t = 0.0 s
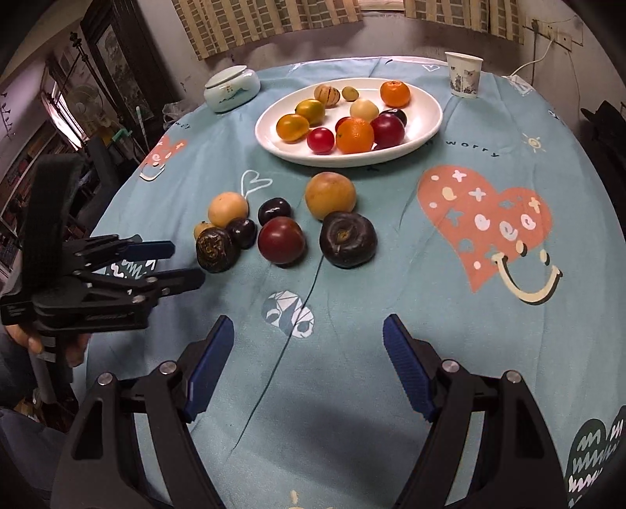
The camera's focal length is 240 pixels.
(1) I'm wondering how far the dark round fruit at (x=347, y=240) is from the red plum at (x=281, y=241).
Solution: 5.1 cm.
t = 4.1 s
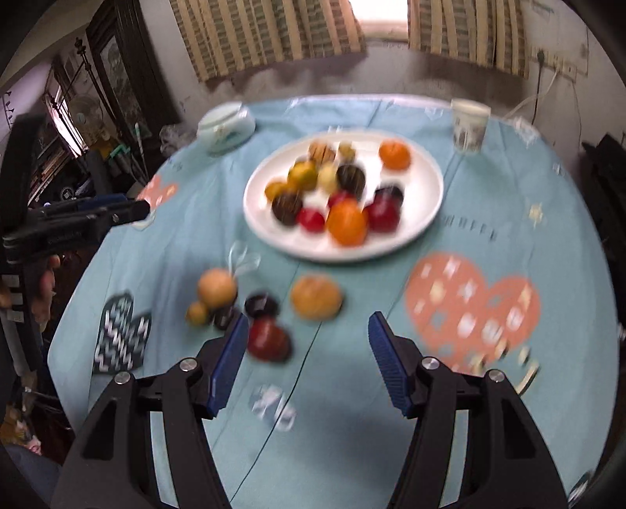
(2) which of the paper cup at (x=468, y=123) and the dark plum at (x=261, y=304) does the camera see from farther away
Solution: The paper cup.
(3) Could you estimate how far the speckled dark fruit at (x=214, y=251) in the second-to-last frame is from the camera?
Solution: 20.8 cm.
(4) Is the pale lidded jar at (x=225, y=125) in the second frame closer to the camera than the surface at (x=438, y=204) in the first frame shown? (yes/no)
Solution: No.
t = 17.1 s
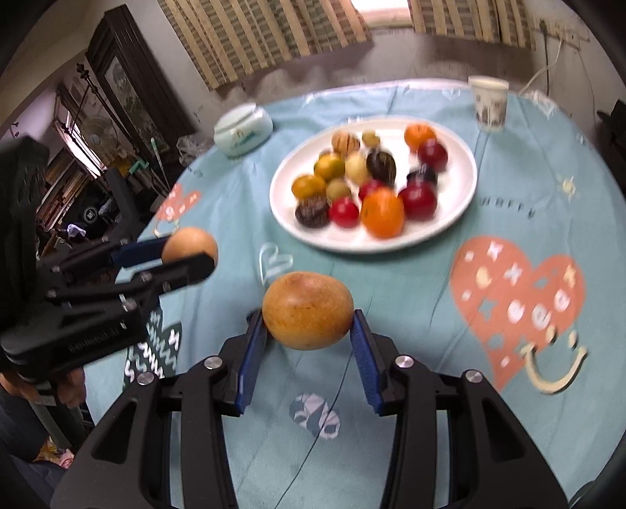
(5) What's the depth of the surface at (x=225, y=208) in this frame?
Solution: 37.2 cm.
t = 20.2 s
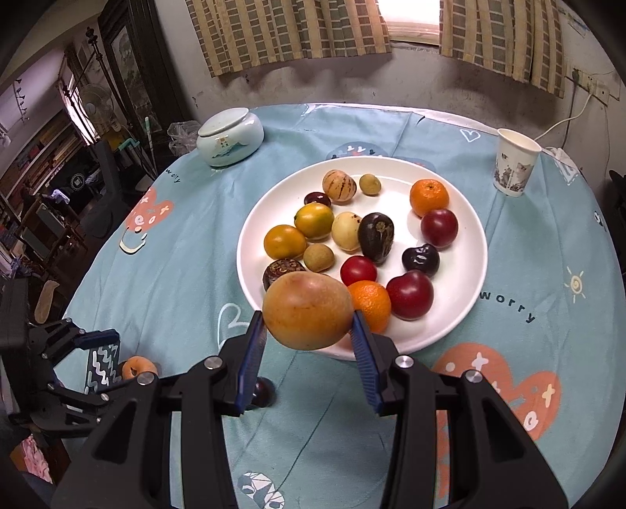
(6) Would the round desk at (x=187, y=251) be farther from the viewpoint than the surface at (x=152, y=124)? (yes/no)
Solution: No.
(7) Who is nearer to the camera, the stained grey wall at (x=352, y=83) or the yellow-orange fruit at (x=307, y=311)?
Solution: The yellow-orange fruit.
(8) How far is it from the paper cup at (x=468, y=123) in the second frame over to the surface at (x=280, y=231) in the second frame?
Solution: 33.5 cm.
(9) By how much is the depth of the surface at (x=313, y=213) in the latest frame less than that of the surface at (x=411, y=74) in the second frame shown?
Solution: 47.1 cm.
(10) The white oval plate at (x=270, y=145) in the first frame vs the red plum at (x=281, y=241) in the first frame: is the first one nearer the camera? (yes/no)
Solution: No.
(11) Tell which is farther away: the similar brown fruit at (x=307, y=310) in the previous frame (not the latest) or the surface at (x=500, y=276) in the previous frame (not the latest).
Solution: The surface at (x=500, y=276) in the previous frame (not the latest).
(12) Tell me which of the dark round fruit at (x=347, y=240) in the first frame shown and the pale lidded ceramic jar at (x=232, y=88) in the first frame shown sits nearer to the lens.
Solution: The dark round fruit.
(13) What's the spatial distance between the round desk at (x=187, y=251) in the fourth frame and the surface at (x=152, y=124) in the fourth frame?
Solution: 151.5 cm.
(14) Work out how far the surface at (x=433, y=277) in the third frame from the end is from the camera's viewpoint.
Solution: 21.5 cm.
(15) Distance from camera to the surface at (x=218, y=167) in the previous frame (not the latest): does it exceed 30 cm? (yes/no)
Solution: Yes.
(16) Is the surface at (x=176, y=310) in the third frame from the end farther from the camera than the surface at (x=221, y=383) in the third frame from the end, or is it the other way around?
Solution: The surface at (x=176, y=310) in the third frame from the end.
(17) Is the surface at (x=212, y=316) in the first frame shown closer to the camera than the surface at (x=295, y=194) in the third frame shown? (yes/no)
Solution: Yes.
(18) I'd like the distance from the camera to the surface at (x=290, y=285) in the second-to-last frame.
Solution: 10.5 cm.
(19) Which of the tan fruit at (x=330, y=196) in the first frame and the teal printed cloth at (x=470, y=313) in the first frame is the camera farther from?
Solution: The tan fruit.
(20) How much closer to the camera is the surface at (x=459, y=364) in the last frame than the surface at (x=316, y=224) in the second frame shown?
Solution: 9.6 cm.
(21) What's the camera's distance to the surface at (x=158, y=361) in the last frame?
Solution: 21.4 cm.
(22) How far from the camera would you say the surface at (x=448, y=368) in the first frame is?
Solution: 6.9 cm.
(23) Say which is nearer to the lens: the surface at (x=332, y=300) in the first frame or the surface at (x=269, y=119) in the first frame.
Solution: The surface at (x=332, y=300) in the first frame.
